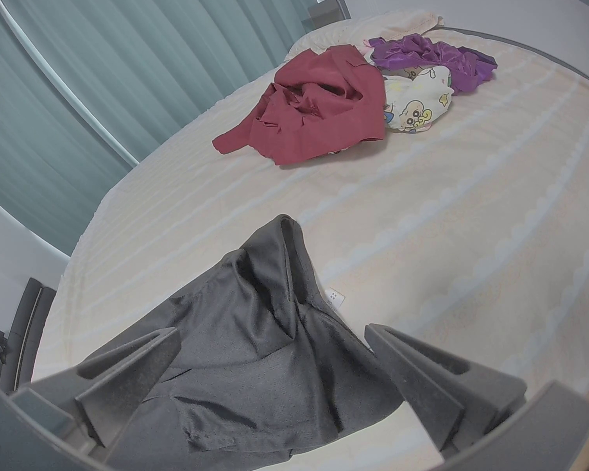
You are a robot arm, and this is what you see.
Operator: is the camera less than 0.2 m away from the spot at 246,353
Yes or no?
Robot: yes
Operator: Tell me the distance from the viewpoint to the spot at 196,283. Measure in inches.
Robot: 9.0
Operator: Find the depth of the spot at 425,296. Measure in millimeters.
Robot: 148
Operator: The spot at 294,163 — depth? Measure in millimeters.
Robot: 304
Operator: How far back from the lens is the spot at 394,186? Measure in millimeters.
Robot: 215
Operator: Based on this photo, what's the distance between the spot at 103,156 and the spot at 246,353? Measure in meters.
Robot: 1.836
